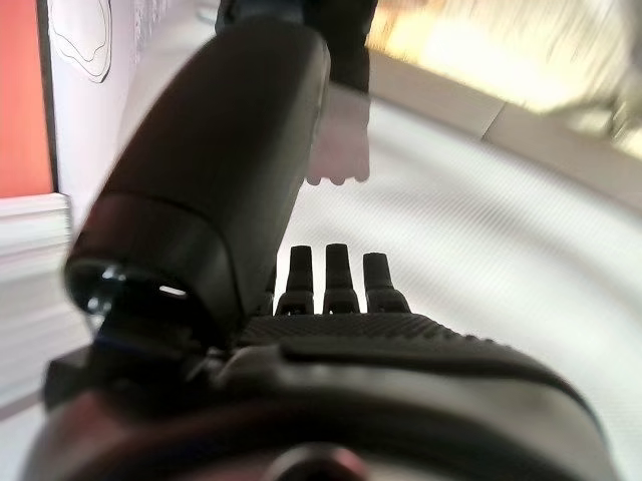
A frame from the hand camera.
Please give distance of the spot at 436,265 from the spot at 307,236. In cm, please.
approximately 15.0 cm

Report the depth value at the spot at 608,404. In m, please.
approximately 0.257 m

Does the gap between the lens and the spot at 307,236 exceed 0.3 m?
yes

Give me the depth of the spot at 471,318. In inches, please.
approximately 12.1 in

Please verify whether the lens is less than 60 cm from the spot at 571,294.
yes

